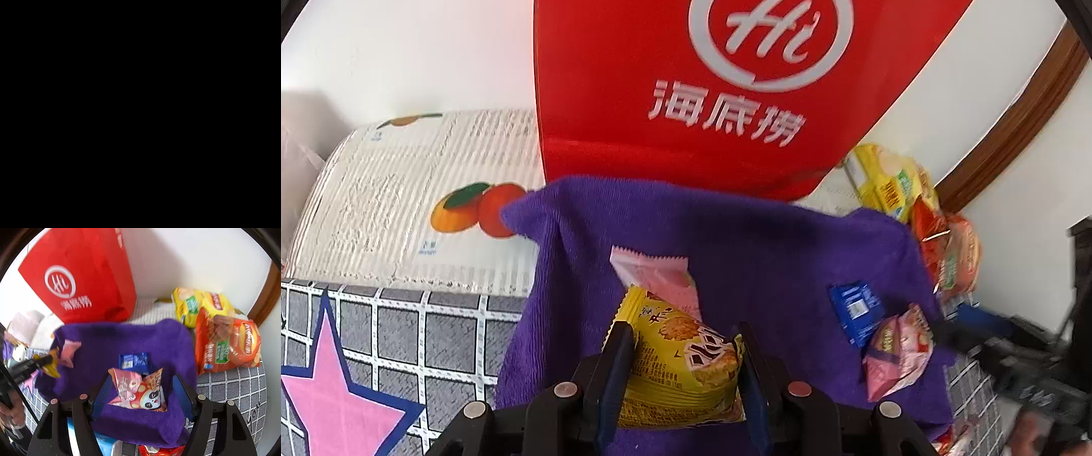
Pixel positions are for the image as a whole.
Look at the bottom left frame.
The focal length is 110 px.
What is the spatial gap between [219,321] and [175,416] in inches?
6.79

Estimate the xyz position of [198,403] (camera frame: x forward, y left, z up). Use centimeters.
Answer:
(6.6, -4.2, -4.2)

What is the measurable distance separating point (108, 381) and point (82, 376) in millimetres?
146

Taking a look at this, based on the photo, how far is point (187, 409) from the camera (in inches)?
2.76

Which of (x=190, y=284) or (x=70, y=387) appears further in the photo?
(x=190, y=284)

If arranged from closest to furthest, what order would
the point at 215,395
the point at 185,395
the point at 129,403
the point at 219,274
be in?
the point at 185,395
the point at 129,403
the point at 215,395
the point at 219,274

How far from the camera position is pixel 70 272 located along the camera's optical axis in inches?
4.59

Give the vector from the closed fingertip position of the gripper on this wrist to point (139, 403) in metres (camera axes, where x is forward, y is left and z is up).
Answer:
(0.002, 0.005, -0.039)

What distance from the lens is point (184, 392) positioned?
0.264 ft

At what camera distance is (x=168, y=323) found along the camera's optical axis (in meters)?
0.200

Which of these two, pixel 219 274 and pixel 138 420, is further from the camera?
pixel 219 274

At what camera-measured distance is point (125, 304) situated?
21.3 cm

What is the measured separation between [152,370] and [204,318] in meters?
0.135

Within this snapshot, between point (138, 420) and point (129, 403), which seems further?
point (138, 420)

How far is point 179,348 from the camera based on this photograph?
175mm

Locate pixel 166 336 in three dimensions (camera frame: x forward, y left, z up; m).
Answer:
(0.193, -0.043, 0.021)

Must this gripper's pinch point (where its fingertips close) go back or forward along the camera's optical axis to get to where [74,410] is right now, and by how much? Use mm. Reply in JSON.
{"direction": "back", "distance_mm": 76}

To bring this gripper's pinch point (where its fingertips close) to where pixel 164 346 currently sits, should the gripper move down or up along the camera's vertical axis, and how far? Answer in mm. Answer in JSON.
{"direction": "up", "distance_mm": 39}

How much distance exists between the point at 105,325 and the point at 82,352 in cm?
8.9

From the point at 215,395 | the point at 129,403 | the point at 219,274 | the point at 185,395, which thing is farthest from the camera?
the point at 219,274

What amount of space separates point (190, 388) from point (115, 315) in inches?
8.15

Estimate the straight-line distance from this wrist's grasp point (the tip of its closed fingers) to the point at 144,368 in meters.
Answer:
0.052

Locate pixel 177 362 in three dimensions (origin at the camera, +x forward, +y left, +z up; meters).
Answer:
(0.168, -0.057, -0.024)

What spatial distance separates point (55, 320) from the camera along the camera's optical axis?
0.326 meters

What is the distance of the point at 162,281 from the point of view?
0.252 meters

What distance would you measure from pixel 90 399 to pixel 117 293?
0.564 feet

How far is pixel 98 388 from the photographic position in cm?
8.2
